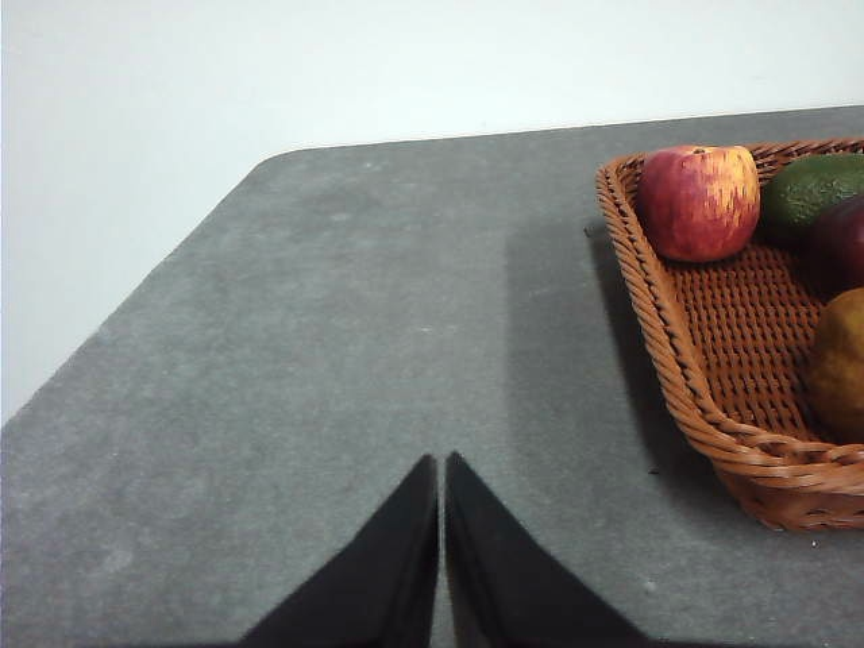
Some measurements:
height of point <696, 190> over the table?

Its height is 6.6 centimeters.

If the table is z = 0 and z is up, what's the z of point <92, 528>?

It's 0.0 centimeters up.

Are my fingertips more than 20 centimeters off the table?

No

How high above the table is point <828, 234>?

It's 4.8 centimeters up.

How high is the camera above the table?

The camera is at 20.4 centimeters.

